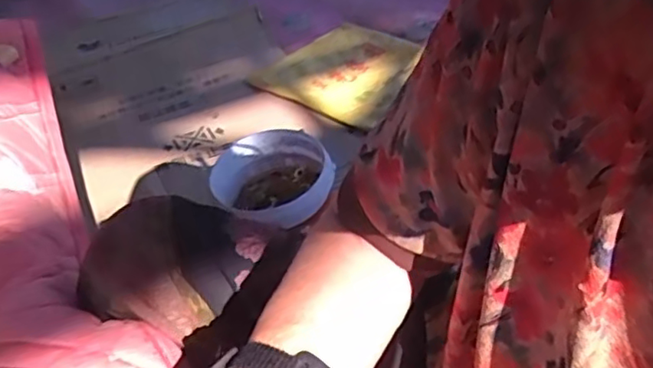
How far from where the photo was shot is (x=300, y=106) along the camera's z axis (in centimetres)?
158.8

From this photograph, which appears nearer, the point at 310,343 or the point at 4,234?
the point at 310,343

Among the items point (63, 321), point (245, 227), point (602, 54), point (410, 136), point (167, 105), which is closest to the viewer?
point (602, 54)

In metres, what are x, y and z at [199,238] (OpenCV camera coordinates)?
(-0.098, 0.042, 0.473)

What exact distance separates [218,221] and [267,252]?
4.6 cm

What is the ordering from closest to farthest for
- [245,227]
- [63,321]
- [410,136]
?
[410,136], [63,321], [245,227]

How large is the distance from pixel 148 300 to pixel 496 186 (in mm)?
285

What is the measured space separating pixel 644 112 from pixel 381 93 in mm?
1431

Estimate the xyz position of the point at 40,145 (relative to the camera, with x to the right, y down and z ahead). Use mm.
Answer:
(-339, -46, 724)

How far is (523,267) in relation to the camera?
0.275 metres

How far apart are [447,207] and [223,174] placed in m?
0.854

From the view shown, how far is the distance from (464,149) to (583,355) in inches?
4.05

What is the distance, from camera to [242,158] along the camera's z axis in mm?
1149

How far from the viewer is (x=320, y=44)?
184.0 cm

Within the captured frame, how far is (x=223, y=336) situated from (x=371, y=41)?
1.524 m

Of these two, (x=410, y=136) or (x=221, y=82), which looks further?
(x=221, y=82)

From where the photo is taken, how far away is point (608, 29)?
0.724ft

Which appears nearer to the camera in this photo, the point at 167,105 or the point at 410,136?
the point at 410,136

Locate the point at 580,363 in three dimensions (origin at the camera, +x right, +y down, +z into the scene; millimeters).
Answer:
(103, 73, 248)

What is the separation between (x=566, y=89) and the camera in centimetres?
23.9

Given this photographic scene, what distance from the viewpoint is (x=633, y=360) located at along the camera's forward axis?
0.245 m

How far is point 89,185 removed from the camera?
136.3 centimetres

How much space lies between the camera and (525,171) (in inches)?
10.04
